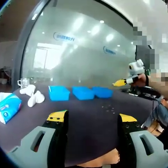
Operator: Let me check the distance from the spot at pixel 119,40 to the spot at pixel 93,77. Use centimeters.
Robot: about 79.9 cm
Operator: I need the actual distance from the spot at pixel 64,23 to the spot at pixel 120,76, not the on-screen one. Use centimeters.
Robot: about 114.7 cm
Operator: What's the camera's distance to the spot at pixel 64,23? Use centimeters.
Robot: about 59.7 cm
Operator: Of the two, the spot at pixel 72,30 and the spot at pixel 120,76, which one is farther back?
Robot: the spot at pixel 120,76
